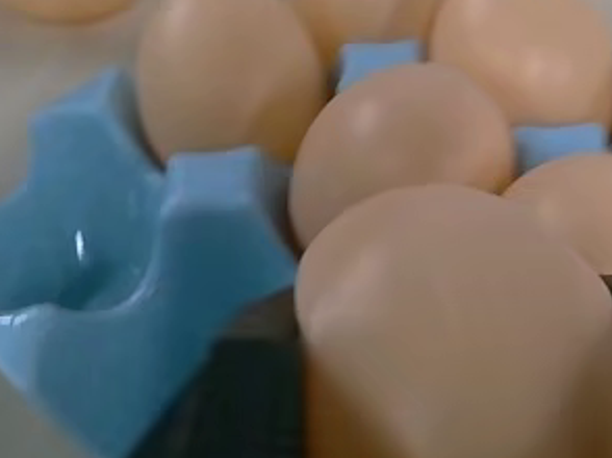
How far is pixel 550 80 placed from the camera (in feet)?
0.578

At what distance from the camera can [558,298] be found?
81 millimetres

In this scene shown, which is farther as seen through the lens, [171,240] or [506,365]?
[171,240]

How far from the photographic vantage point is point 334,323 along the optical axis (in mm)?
83

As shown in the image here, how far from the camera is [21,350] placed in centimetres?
13.9

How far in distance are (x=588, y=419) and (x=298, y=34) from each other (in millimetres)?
132

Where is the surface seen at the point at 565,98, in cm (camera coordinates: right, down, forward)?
(5.7, -2.9, 17.5)

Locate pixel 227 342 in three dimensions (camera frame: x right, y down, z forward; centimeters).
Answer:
(-0.7, 1.1, 7.8)

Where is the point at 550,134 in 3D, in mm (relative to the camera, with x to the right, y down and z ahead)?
(50, -20, 164)

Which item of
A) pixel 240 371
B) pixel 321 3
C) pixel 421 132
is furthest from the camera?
pixel 321 3

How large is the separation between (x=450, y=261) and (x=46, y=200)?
0.124 m

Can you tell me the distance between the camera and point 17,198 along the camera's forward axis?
182 millimetres

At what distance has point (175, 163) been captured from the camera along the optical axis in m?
0.167

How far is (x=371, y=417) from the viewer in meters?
0.078

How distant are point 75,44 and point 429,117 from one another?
14.5 centimetres

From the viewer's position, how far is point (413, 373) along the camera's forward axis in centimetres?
7.7

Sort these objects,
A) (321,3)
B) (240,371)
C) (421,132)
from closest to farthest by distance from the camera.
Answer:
1. (240,371)
2. (421,132)
3. (321,3)

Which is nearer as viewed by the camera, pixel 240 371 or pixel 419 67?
pixel 240 371

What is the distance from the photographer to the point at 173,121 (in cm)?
18.6

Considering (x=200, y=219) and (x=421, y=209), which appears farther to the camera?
(x=200, y=219)

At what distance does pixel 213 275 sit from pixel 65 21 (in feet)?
0.418

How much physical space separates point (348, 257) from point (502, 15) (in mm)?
114

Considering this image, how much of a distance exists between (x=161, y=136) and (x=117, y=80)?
1.8 cm
